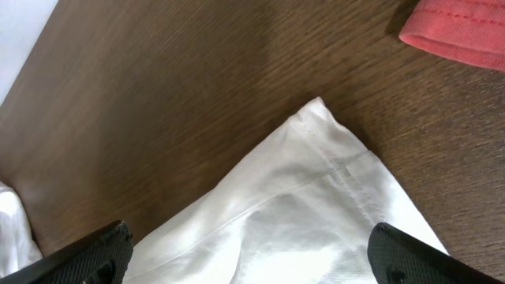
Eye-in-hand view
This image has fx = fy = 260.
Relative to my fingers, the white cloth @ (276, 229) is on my right.
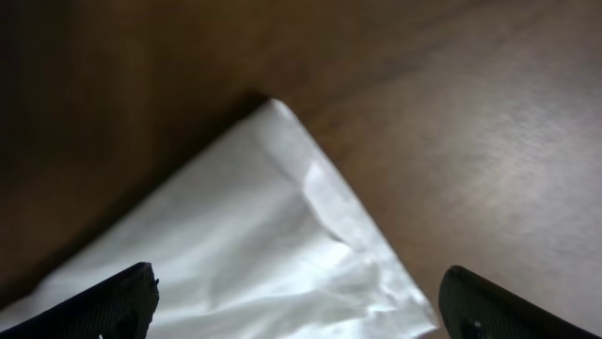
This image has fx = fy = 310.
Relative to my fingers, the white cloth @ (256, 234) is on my left.
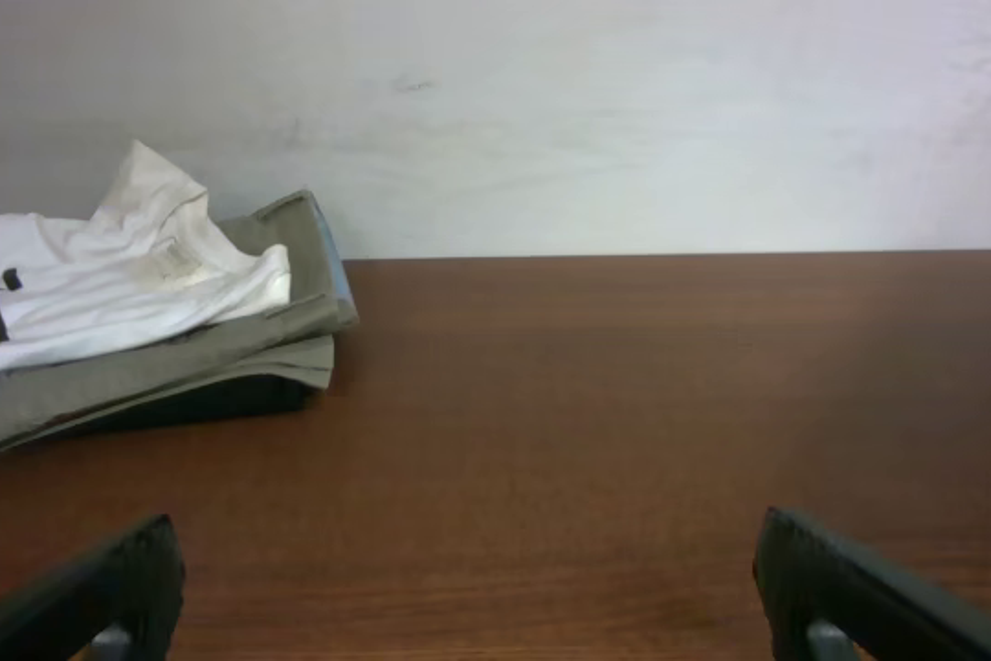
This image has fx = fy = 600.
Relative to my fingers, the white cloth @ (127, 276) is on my left.
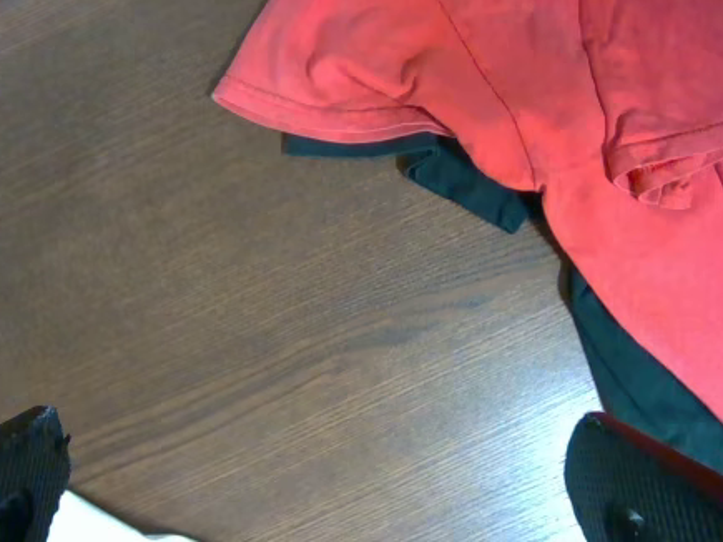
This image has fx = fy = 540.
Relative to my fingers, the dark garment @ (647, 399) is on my right.
